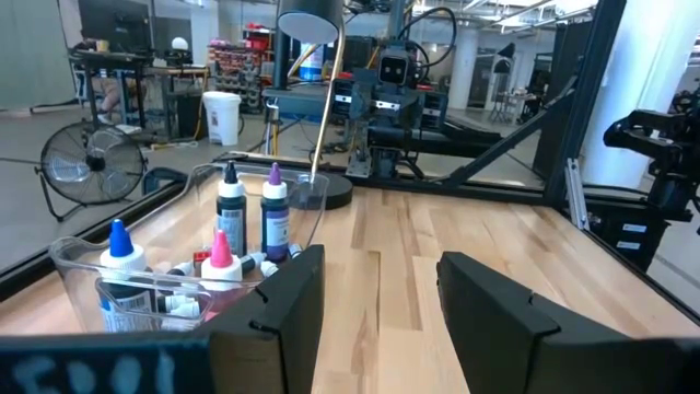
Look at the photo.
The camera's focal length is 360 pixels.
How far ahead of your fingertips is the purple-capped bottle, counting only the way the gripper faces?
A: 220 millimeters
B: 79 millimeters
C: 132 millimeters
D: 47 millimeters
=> A
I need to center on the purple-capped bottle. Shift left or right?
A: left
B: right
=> A
